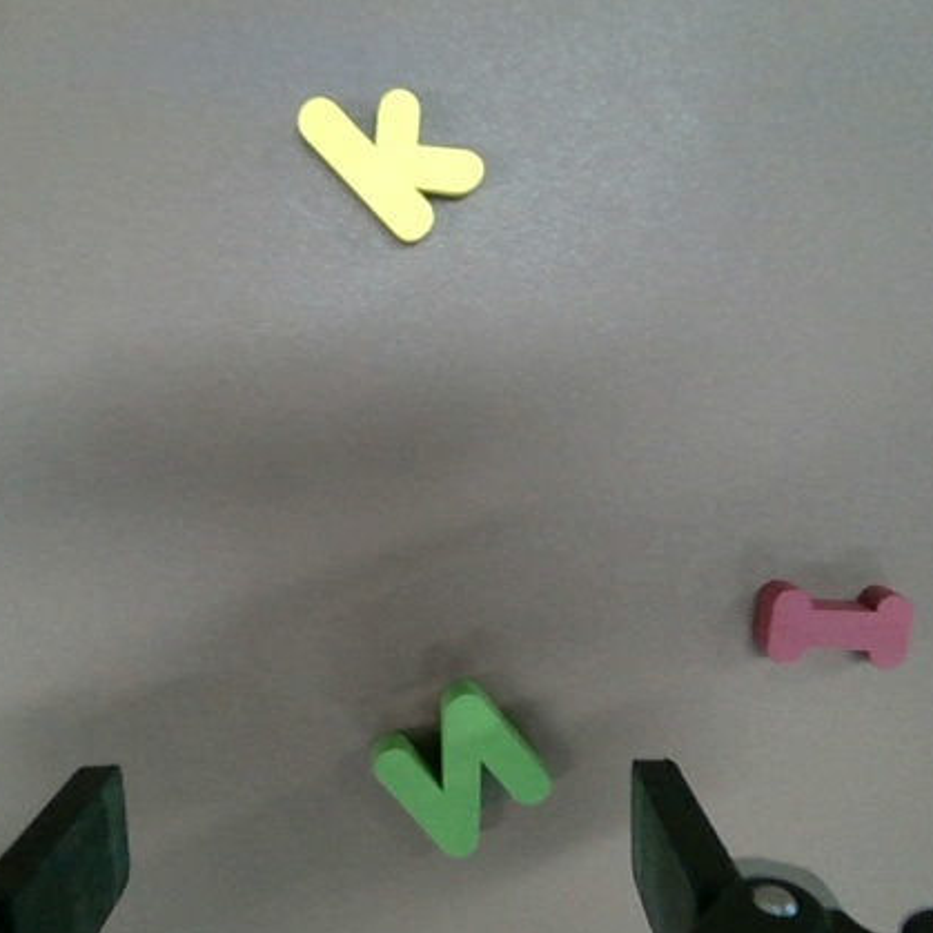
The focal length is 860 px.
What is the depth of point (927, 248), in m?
0.180
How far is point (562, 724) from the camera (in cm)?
19.5
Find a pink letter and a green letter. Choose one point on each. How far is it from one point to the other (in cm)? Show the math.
Pink letter: at (831, 626), depth ≈ 18.6 cm
Green letter: at (464, 767), depth ≈ 18.8 cm
Gap in the image plane ≈ 8.6 cm
Depth gap = 18.8 - 18.6 = 0.2 cm
Straight-line distance = sqrt(gap in the image plane^2 + depth gap^2) = sqrt(8.6^2 + 0.2^2) = 8.6 cm
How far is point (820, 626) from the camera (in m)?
0.186
